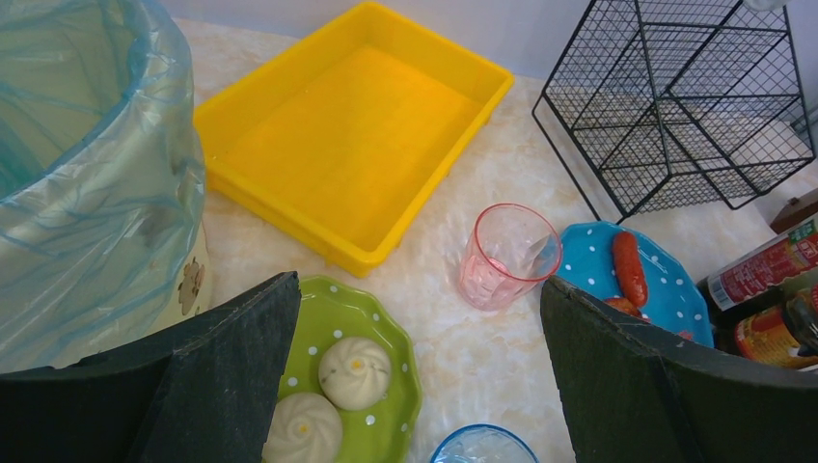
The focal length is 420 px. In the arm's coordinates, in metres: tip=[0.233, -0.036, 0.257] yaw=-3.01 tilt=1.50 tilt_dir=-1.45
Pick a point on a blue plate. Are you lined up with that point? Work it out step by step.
Blue plate: pixel (674, 309)
Where the gripper would land if lowered straight down: (356, 423)
Error right in the picture ≈ 0.352 m
Error up in the picture ≈ 0.134 m
Picture right, in the arm's axes = (cos(yaw), sin(yaw)) = (cos(-3.01), sin(-3.01)) = (-0.991, -0.131)
Picture up, in the arm's axes = (-sin(yaw), cos(yaw)) = (0.131, -0.991)
Move = error right × picture right + error up × picture up = 0.352 × (-0.991, -0.131) + 0.134 × (0.131, -0.991) = (-0.331, -0.179) m
Goal = tip + move = (0.233, -0.036) + (-0.331, -0.179) = (-0.098, -0.215) m
Distance to move = √((-0.331)² + (-0.179)²) = 0.376 m
Lined up (within 0.02 m)? 0.376 ≥ 0.02, so no
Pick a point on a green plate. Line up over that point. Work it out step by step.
Green plate: pixel (341, 313)
Where the gripper would land if lowered straight down: (356, 423)
Error right in the picture ≈ -0.021 m
Error up in the picture ≈ 0.093 m
Picture right, in the arm's axes = (cos(yaw), sin(yaw)) = (cos(-3.01), sin(-3.01)) = (-0.991, -0.131)
Picture up, in the arm's axes = (-sin(yaw), cos(yaw)) = (0.131, -0.991)
Move = error right × picture right + error up × picture up = -0.021 × (-0.991, -0.131) + 0.093 × (0.131, -0.991) = (0.033, -0.089) m
Goal = tip + move = (0.233, -0.036) + (0.033, -0.089) = (0.266, -0.125) m
Distance to move = √(0.033² + (-0.089)²) = 0.095 m
Lined up already (within 0.02 m)? 0.095 ≥ 0.02, so no
